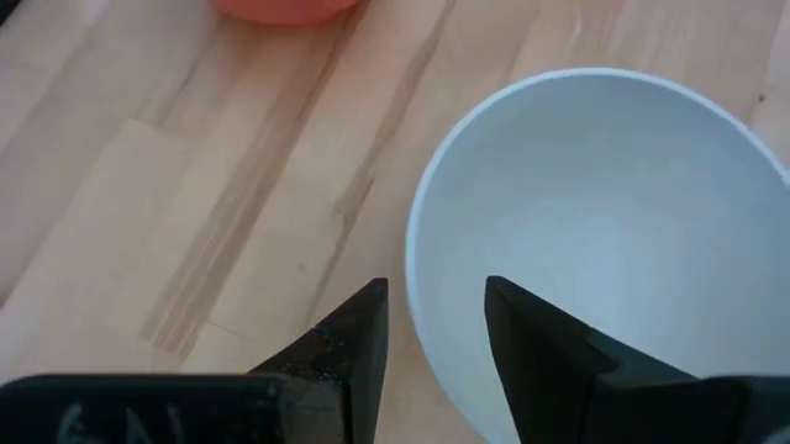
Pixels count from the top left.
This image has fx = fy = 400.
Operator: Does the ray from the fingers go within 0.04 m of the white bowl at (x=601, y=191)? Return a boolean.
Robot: False
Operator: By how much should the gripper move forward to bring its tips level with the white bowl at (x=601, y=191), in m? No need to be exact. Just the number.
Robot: 0.09
